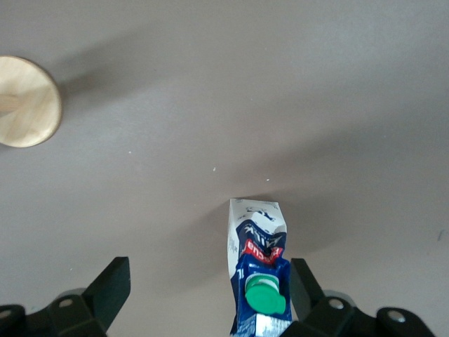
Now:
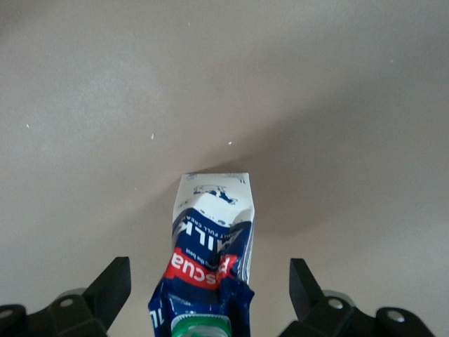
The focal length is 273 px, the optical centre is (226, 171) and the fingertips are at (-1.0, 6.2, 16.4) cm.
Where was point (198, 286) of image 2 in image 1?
[261, 261]
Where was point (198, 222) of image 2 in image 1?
[255, 228]
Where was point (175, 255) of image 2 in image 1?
[249, 242]
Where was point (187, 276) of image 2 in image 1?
[255, 255]
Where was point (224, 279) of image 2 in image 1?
[277, 258]
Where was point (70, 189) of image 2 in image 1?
[149, 199]
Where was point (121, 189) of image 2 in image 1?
[185, 203]
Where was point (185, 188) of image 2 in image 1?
[237, 207]
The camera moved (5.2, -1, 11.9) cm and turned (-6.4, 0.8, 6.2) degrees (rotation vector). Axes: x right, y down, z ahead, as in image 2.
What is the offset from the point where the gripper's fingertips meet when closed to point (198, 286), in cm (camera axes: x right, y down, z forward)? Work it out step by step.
Match in image 1: (261, 261)
Lens distortion: small
With the camera's turn undone = (261, 261) rotated by (6.4, -0.8, -6.2) degrees = (264, 224)
Disparity in x = 264 - 198 = 66 px
Pixels from centre = 264 - 226 = 38 px
Depth = (focal length × move right - pixels from centre × move ahead) / disparity = (273 × 5.2 - 38 × 11.9) / 66 = (1419.6 - 452.2) / 66 = 967.4 / 66 = 14.7 cm
Right of the camera = (x - centre x) × depth / focal length = (198 - 226) × 14.7 / 273 = -1.5 cm
Down from the camera = (y - centre y) × depth / focal length = (286 - 171) × 14.7 / 273 = 6.2 cm
From the fingertips = (right, down, depth) - fingertips = (-1.5, 6.2, 14.7) - (-1.0, 6.2, 16.4) = (-0.5, 0.0, -1.7) cm
Would closing now pinch that exact spot? yes
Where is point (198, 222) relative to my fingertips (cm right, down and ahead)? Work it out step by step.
Match in image 1: (255, 228)
Lens distortion: small
With the camera's turn undone = (255, 228) rotated by (6.4, -0.8, -6.2) degrees = (255, 194)
Disparity in x = 255 - 198 = 57 px
Pixels from centre = 255 - 226 = 29 px
Depth = (focal length × move right - pixels from centre × move ahead) / disparity = (273 × 5.2 - 29 × 11.9) / 57 = (1419.6 - 345.1) / 57 = 1074.5 / 57 = 18.9 cm
Right of the camera = (x - centre x) × depth / focal length = (198 - 226) × 18.9 / 273 = -1.9 cm
Down from the camera = (y - centre y) × depth / focal length = (222 - 171) × 18.9 / 273 = 3.5 cm
From the fingertips = (right, down, depth) - fingertips = (-1.9, 3.5, 18.9) - (-1.0, 6.2, 16.4) = (-0.9, -2.7, 2.5) cm
Would closing now pinch that exact spot? no
